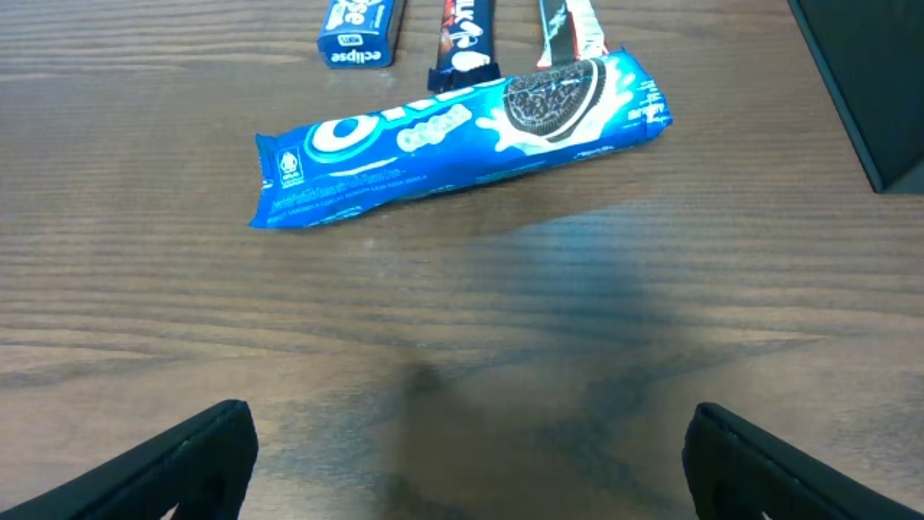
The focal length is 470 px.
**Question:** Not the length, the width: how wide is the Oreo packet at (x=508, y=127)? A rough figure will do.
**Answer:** 4 cm

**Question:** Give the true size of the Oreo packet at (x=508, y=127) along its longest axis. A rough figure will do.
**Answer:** 17 cm

